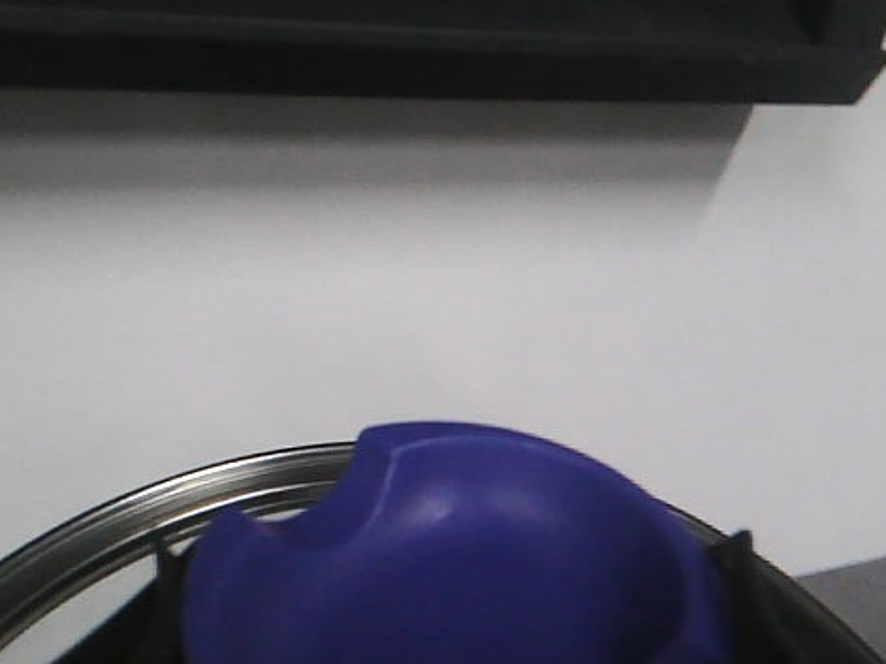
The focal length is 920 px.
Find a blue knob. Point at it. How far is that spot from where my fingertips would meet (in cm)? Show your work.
Where the fingertips would meet: at (466, 606), depth ≈ 11.6 cm
Blue knob: at (474, 644), depth ≈ 10.8 cm
Forward = object depth - fingertip depth = 10.8 - 11.6 = -0.8 cm
Right of the fingertips ≈ 0.1 cm
Down from the fingertips ≈ 0.2 cm
Total distance = sqrt(forward^2 + right^2 + down^2) = sqrt((-0.8)^2 + 0.1^2 + 0.2^2) = 0.8 cm
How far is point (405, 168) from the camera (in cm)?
40.1
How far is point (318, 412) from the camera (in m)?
0.426
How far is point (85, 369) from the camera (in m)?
0.377
